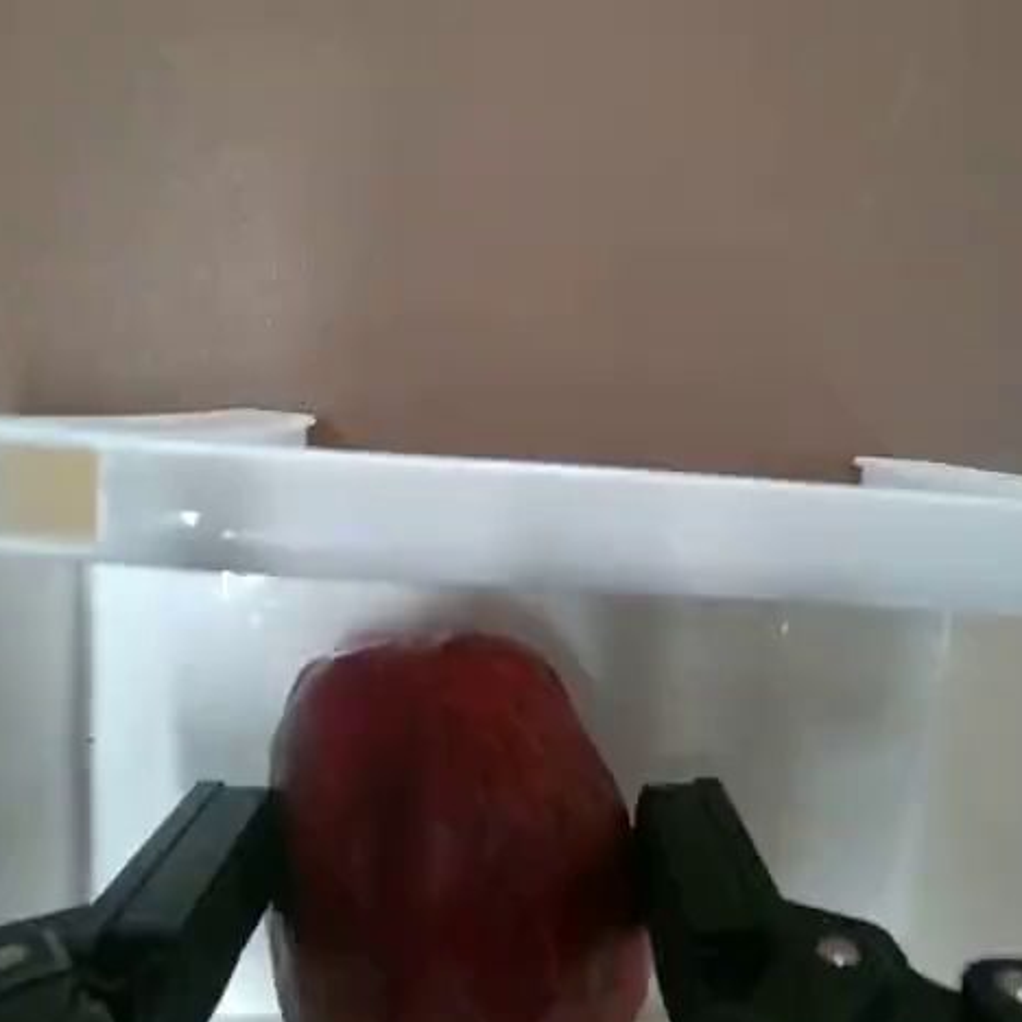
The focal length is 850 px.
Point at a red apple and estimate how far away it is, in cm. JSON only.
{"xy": [461, 918], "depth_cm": 11.3}
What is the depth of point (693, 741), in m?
0.196
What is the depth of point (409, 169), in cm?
17.3
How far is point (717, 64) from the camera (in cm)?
17.5
